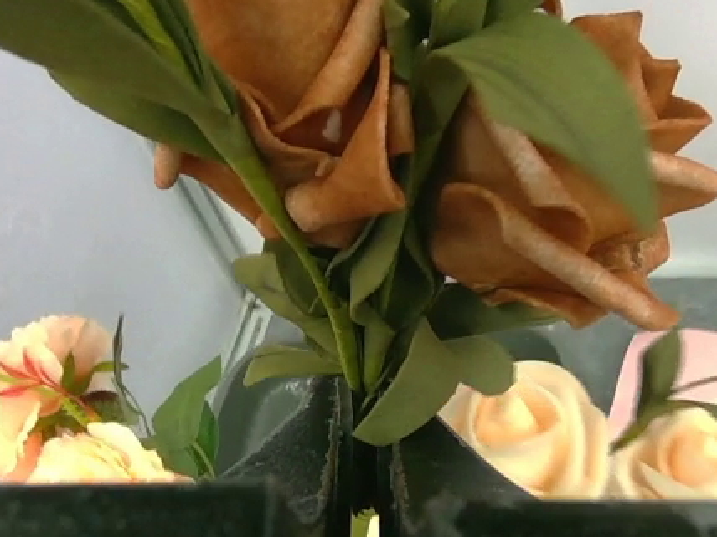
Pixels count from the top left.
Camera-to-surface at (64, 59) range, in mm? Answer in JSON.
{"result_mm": 66}
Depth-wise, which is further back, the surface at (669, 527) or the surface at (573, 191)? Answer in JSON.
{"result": "surface at (573, 191)"}
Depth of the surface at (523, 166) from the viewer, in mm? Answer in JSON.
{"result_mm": 75}
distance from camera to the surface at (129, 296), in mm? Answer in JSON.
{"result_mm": 675}
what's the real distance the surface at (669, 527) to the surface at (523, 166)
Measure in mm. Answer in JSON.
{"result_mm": 50}
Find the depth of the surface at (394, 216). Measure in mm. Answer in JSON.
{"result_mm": 88}
